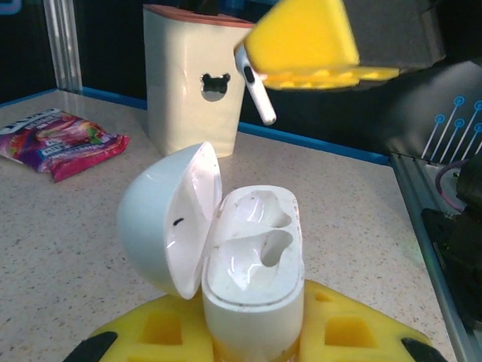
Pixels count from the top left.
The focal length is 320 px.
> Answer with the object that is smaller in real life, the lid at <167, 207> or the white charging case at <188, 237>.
the lid
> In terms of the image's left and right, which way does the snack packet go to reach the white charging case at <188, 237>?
right
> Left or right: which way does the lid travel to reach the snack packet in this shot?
left
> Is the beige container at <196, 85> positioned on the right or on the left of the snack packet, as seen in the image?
right
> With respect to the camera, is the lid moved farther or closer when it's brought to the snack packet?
farther
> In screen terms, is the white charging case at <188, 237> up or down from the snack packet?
down
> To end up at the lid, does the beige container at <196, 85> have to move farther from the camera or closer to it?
closer
